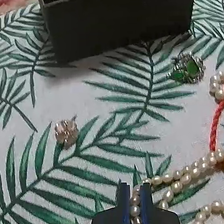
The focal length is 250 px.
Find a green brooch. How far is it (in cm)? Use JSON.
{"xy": [188, 70], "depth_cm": 18.3}
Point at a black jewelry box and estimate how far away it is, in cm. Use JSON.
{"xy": [115, 3], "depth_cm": 17.0}
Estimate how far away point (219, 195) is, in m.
0.131
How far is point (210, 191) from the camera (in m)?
0.132
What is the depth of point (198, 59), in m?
0.194
